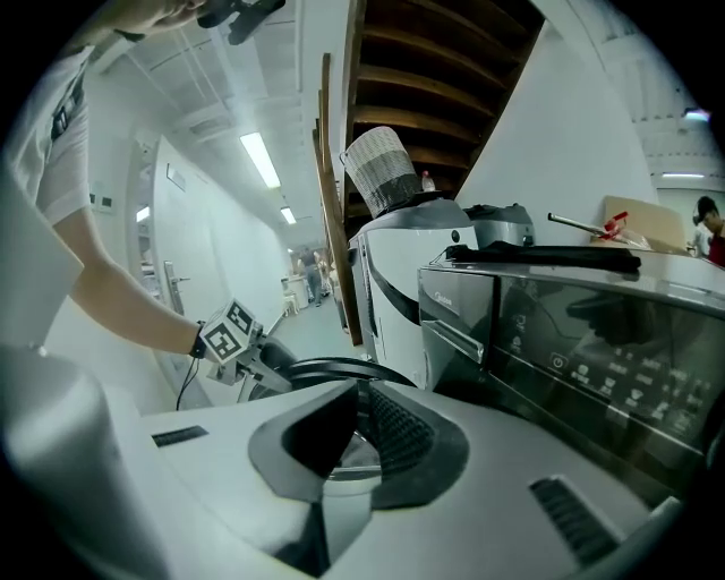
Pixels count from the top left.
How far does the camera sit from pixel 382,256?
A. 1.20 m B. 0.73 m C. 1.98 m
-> B. 0.73 m
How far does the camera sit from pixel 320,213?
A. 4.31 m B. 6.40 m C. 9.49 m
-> A. 4.31 m
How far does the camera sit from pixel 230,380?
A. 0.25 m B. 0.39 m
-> A. 0.25 m
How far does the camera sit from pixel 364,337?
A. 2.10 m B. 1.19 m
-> B. 1.19 m
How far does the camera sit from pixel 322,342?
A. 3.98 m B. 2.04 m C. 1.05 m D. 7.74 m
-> B. 2.04 m
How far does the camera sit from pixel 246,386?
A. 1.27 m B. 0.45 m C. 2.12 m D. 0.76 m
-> A. 1.27 m
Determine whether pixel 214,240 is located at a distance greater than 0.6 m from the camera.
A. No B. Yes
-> B. Yes
